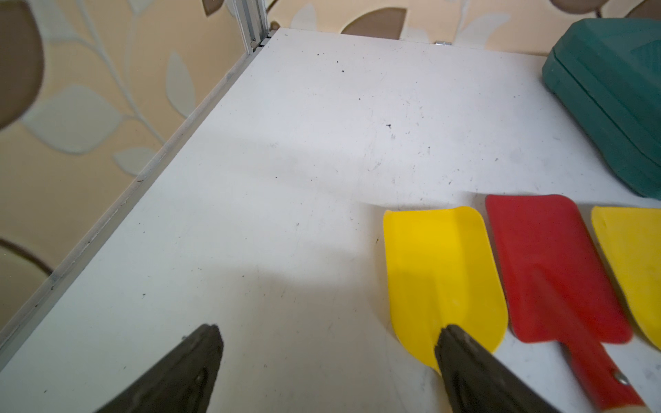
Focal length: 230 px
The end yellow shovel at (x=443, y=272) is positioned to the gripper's right.
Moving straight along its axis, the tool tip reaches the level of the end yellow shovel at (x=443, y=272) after 2 inches.
